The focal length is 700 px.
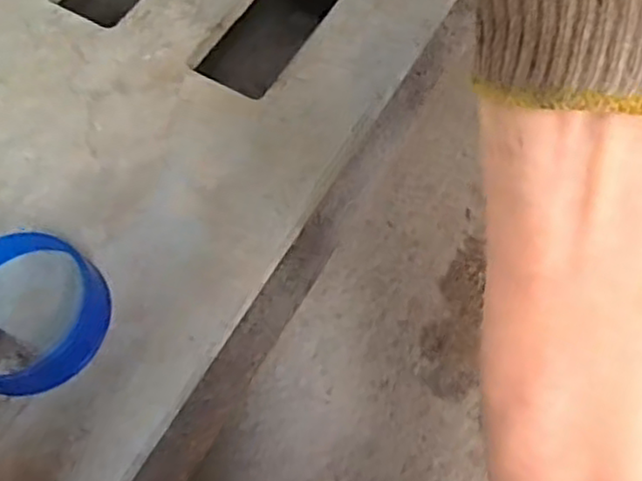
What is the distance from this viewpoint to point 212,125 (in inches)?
15.82

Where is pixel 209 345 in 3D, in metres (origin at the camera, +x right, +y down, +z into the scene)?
(-0.054, 0.051, 0.350)

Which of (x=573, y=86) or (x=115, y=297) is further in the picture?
(x=115, y=297)

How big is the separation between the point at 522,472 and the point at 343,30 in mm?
274

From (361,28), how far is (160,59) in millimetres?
124

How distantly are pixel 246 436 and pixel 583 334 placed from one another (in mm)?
530

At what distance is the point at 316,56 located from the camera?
0.422 meters

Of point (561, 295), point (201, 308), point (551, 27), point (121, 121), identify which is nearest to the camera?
point (551, 27)

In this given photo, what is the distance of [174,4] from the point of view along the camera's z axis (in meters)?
0.443

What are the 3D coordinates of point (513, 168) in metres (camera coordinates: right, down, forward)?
(0.063, -0.024, 0.224)

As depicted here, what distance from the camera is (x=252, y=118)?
404 mm

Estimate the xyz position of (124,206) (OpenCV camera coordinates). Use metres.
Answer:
(-0.104, -0.019, 0.383)

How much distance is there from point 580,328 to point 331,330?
1.695 feet

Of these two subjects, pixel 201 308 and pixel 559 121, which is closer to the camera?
pixel 559 121

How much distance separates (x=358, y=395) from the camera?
2.399 ft

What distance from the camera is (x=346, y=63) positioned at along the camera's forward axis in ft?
1.368

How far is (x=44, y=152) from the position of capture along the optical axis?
0.403 metres

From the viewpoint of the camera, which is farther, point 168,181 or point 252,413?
point 252,413

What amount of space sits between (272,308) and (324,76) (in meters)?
0.157

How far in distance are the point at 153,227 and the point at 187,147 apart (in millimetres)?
51

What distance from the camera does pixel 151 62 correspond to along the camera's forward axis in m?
0.424

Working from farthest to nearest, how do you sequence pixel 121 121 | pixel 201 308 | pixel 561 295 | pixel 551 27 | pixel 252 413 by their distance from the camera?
1. pixel 252 413
2. pixel 121 121
3. pixel 201 308
4. pixel 561 295
5. pixel 551 27

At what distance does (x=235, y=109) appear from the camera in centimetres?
40.5
